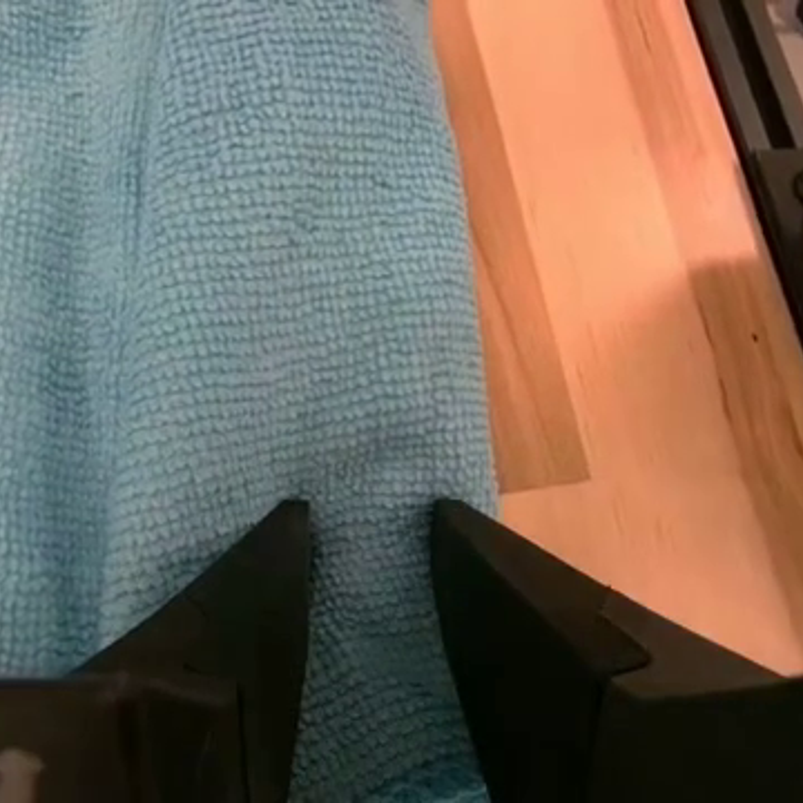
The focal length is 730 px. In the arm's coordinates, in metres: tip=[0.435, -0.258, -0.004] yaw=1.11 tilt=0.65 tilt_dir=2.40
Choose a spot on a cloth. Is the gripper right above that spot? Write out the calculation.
Cloth: pixel (371, 536)
Spot straight below the gripper: (363, 535)
Offset right in the image: about 0.000 m
Offset up in the image: about 0.000 m
Image right, in the arm's axes = (cos(yaw), sin(yaw)) = (cos(1.11), sin(1.11)) = (0.445, 0.896)
Image up, in the arm's axes = (-sin(yaw), cos(yaw)) = (-0.896, 0.445)
Move = offset right * image right + offset up * image up = 0.000 * (0.445, 0.896) + 0.000 * (-0.896, 0.445) = (0.000, 0.000) m
Target = tip + move = (0.435, -0.258) + (0.000, 0.000) = (0.435, -0.258) m
Distance to move = sqrt(0.000^2 + 0.000^2) = 0.000 m
Lined up (within 0.02 m)? 0.000 < 0.02, so yes
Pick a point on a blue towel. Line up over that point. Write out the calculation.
Blue towel: pixel (373, 482)
Spot straight below the gripper: (363, 535)
Offset right in the image: about 0.001 m
Offset up in the image: about 0.007 m
Image right, in the arm's axes = (cos(yaw), sin(yaw)) = (cos(1.11), sin(1.11)) = (0.445, 0.896)
Image up, in the arm's axes = (-sin(yaw), cos(yaw)) = (-0.896, 0.445)
Move = offset right * image right + offset up * image up = 0.001 * (0.445, 0.896) + 0.007 * (-0.896, 0.445) = (-0.006, 0.004) m
Target = tip + move = (0.435, -0.258) + (-0.006, 0.004) = (0.429, -0.254) m
Distance to move = sqrt((-0.006)^2 + 0.004^2) = 0.007 m
Lined up already (within 0.02 m)? 0.007 < 0.02, so yes
